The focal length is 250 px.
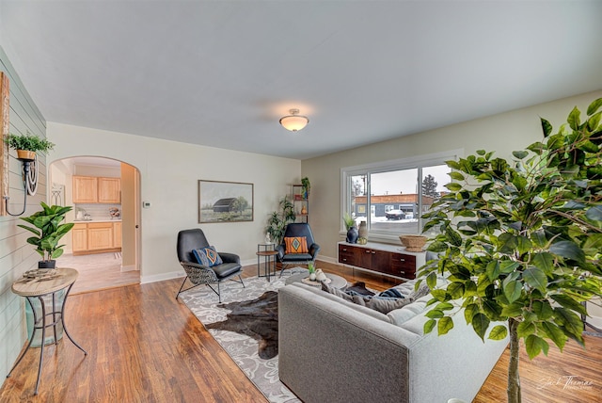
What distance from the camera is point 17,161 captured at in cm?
239

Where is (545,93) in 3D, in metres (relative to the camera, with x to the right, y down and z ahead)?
(2.76, -1.22, 2.87)

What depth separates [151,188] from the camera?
15.3 ft

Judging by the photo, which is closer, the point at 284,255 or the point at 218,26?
the point at 218,26

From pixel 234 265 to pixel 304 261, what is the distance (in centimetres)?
135

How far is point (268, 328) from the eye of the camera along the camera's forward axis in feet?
9.30

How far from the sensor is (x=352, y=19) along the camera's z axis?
1741 millimetres

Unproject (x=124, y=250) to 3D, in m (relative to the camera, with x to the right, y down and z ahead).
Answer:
(-3.73, 1.04, 5.35)

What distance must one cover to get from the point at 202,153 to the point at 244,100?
2630 millimetres

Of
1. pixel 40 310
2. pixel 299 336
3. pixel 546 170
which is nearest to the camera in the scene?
pixel 546 170

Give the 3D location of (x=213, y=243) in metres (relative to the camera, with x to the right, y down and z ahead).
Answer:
(-1.87, 0.89, 5.37)

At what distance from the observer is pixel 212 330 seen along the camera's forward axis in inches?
112

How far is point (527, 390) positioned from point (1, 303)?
4.18 m

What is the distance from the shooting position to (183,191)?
5035mm

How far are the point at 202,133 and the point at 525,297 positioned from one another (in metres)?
4.58

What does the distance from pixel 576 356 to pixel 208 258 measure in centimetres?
440

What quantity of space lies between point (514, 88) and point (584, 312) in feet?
10.1

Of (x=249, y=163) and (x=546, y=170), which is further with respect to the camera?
(x=249, y=163)

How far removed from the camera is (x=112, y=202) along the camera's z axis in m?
7.89

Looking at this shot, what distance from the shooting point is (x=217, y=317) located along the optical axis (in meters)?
3.12

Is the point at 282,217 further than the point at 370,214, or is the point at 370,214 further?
the point at 282,217

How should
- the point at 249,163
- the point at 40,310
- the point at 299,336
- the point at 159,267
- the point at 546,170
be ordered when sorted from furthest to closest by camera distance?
1. the point at 249,163
2. the point at 159,267
3. the point at 40,310
4. the point at 299,336
5. the point at 546,170

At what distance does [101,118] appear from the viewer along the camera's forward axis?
11.9 feet
